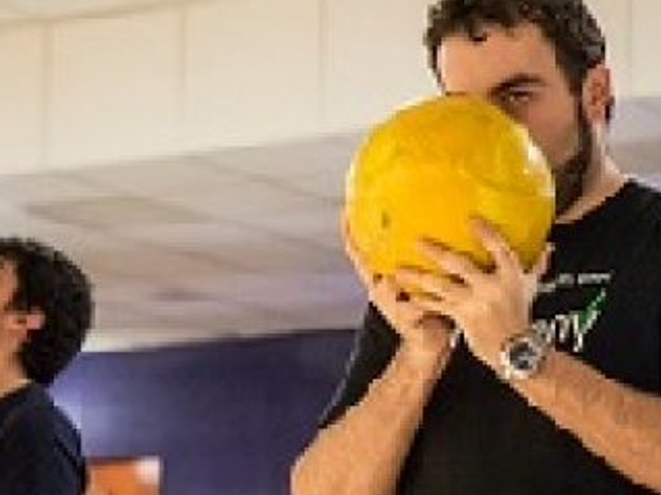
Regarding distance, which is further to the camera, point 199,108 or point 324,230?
point 324,230

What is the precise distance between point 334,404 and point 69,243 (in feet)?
23.4

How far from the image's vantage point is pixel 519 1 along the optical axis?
95.6 inches

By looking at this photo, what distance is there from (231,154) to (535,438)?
5617mm

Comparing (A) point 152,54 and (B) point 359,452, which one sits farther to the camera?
(A) point 152,54

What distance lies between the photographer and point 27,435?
395 centimetres

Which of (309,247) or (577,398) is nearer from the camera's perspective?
(577,398)

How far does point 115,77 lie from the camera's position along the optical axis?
26.4 feet

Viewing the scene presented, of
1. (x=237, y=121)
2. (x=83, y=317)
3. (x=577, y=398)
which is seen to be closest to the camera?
(x=577, y=398)

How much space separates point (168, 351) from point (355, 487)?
10547mm

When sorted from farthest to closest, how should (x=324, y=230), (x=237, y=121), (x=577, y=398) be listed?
(x=324, y=230), (x=237, y=121), (x=577, y=398)

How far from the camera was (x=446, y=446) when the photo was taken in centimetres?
241

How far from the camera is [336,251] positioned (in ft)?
32.5

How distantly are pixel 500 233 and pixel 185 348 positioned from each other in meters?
10.8

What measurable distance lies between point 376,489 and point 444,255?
37cm

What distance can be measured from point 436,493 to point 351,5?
5.25m

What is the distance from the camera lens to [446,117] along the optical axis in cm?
222

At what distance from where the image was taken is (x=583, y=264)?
2.43 meters

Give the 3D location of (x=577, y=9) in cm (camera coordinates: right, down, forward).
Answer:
(26, -25, 247)

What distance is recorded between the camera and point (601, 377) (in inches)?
88.0

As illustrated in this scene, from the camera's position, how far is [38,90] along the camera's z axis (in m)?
8.19

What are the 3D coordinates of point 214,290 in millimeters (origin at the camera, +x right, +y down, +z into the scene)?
(-540, 202, 11017)

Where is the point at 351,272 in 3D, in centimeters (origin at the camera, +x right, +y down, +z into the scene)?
(9, 11, 1047)
